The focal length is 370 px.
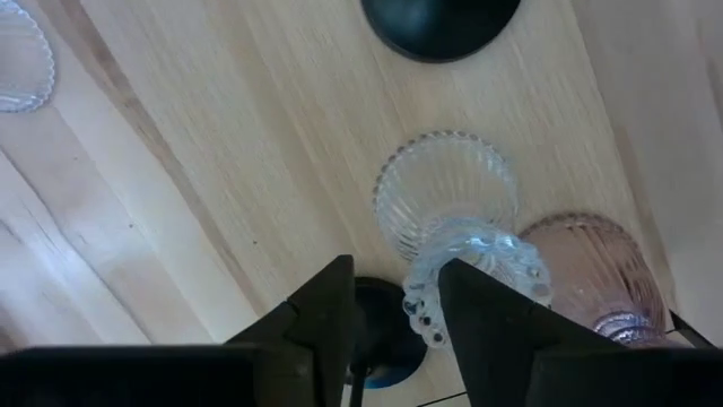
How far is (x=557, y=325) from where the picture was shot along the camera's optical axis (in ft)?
0.213

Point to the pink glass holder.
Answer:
(588, 266)

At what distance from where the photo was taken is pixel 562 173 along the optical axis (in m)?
0.173

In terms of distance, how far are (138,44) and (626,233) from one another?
25.5cm

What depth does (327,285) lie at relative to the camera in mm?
83

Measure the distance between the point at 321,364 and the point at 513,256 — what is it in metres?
0.081

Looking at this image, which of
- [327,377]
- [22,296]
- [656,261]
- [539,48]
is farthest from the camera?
[22,296]

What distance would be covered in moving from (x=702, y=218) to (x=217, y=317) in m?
0.331

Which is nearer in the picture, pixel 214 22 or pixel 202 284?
pixel 214 22

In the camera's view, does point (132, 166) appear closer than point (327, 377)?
No

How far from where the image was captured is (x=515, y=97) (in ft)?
0.544

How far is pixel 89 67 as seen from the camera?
0.760ft

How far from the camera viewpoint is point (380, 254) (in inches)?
7.71

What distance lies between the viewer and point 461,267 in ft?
0.314

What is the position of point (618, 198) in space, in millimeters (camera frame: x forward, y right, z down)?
(174, 122, -4)

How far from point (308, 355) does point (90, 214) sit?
0.925 feet

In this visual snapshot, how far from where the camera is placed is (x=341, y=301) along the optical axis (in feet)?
0.263

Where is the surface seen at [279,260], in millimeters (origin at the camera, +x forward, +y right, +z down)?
(203, -48, 30)
